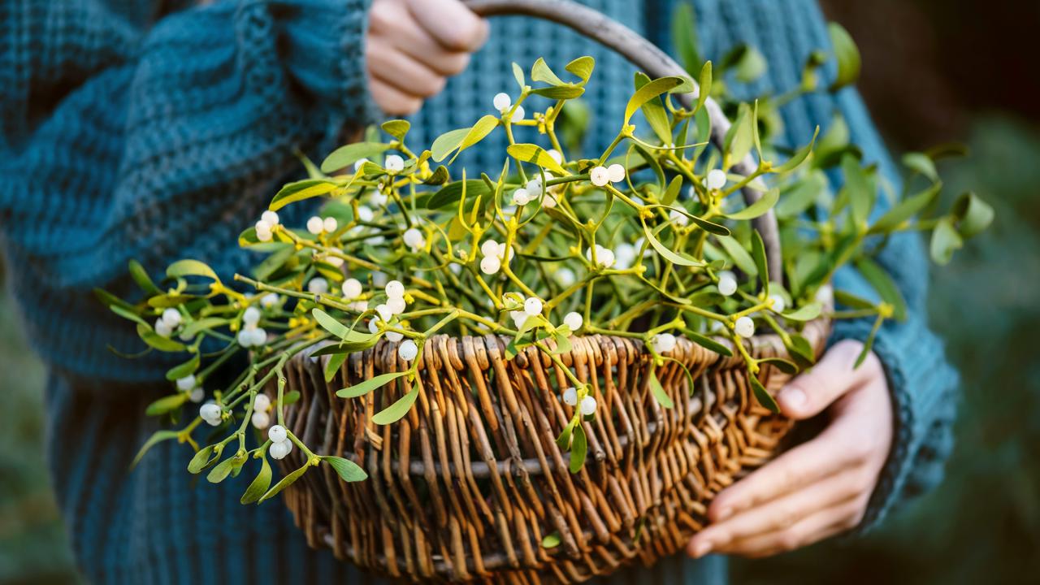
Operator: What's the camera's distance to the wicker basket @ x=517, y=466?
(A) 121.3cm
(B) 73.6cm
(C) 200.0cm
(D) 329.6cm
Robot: B
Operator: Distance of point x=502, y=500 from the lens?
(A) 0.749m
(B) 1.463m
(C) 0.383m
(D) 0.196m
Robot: A
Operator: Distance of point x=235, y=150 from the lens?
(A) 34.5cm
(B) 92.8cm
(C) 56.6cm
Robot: B
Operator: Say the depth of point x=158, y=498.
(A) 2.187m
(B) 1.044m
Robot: B
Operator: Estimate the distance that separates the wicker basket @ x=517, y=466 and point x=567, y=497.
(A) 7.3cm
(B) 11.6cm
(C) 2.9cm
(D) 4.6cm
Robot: D
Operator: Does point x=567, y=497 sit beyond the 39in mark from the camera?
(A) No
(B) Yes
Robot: A
